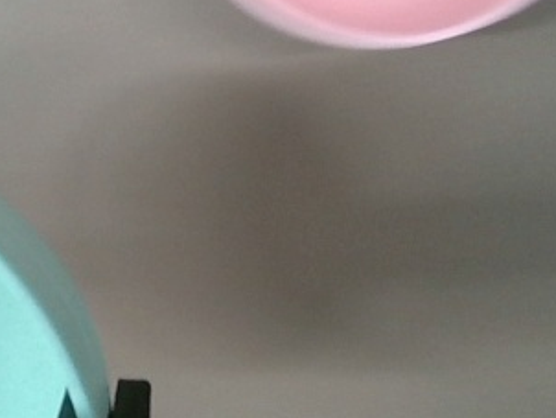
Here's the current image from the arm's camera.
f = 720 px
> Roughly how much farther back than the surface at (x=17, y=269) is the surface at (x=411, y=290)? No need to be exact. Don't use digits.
twenty centimetres
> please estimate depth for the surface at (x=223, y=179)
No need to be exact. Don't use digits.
thirty-one centimetres
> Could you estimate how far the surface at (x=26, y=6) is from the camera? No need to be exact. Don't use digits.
twenty-nine centimetres
